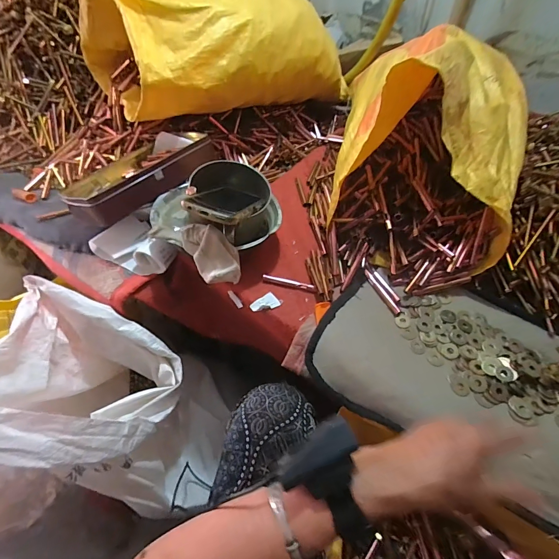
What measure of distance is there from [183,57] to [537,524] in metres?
0.83

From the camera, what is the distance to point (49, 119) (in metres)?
0.81

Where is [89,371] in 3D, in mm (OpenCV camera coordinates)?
(-320, 154, 583)

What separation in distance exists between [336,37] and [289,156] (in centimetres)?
46.3

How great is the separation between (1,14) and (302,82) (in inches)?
26.52

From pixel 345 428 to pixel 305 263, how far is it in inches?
12.49

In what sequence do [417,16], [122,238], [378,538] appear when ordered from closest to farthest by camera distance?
1. [378,538]
2. [122,238]
3. [417,16]

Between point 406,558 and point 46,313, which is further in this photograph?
point 46,313

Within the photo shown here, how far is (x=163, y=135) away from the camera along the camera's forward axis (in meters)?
0.69

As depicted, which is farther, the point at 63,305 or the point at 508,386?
the point at 63,305

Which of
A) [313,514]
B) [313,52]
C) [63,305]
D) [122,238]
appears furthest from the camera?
[313,52]

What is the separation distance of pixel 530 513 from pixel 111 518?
2.326 feet

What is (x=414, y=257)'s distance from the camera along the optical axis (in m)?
0.52

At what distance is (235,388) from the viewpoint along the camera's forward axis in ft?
2.45

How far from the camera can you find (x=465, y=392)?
434 millimetres

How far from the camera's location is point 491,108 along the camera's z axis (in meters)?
0.51

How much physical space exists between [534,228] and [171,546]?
58.4cm

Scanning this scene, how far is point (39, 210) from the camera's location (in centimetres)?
67.5

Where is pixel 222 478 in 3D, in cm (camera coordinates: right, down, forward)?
(-5.9, 20.7, 36.0)

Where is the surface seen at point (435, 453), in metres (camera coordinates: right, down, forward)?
(0.129, 0.144, 0.286)

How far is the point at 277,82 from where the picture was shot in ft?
2.42

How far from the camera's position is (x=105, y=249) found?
23.22 inches
